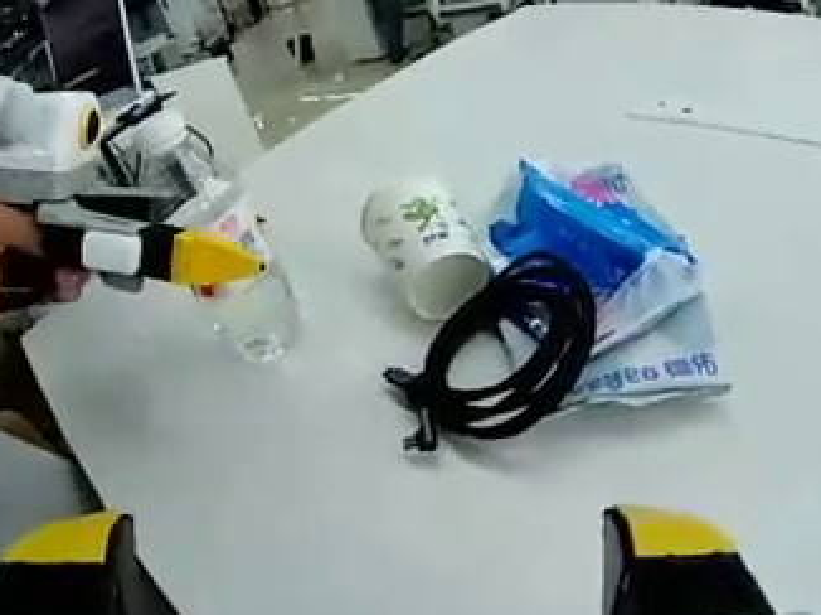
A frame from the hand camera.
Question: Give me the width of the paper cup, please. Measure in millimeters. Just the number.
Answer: 56

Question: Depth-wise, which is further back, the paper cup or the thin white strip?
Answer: thin white strip

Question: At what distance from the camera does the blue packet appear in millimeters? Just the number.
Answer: 282

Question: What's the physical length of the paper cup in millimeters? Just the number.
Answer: 92

